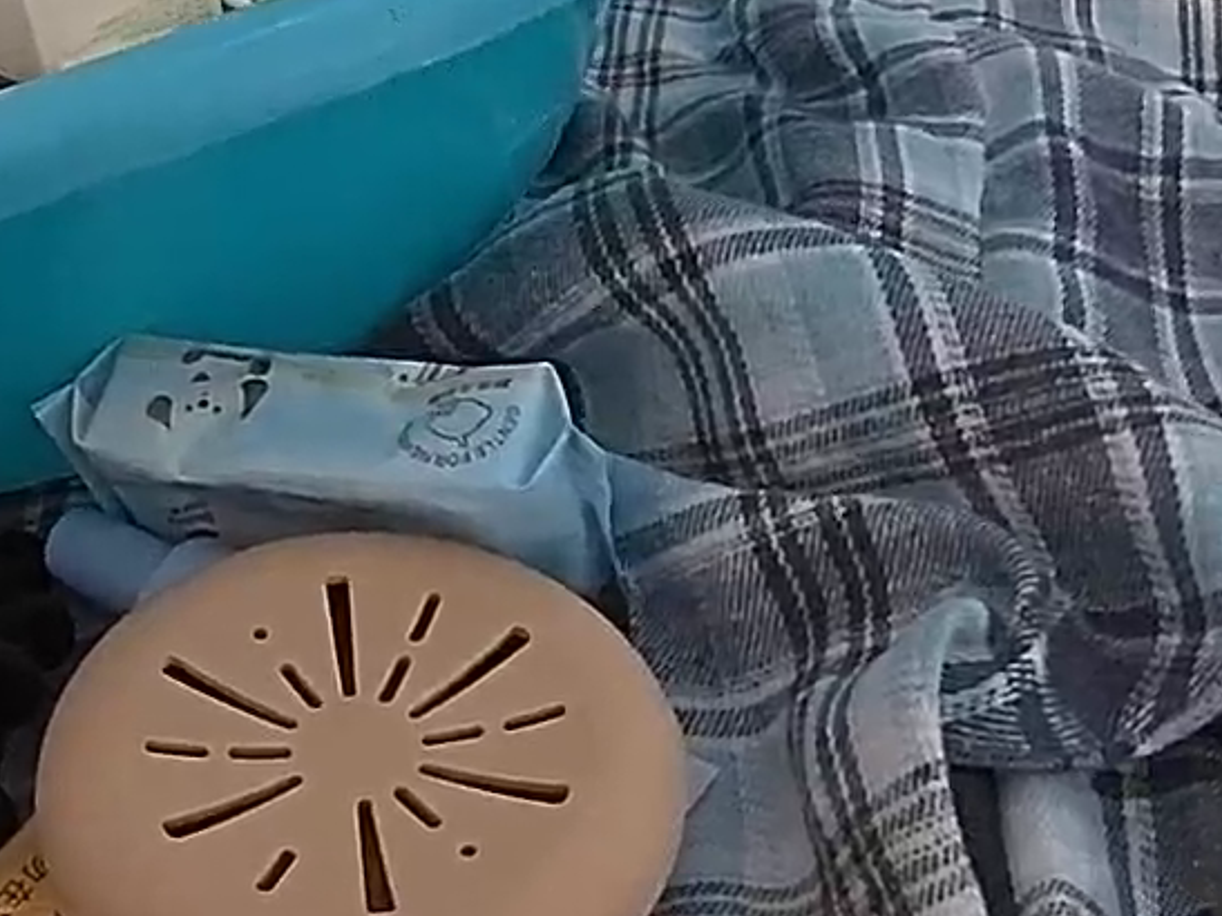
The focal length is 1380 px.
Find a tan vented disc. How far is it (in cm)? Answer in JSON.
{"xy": [360, 794], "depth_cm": 16.2}
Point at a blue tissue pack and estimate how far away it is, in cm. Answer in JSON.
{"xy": [186, 441], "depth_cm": 19.5}
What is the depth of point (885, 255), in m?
0.210
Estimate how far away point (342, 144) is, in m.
0.197
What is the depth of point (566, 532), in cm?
19.1
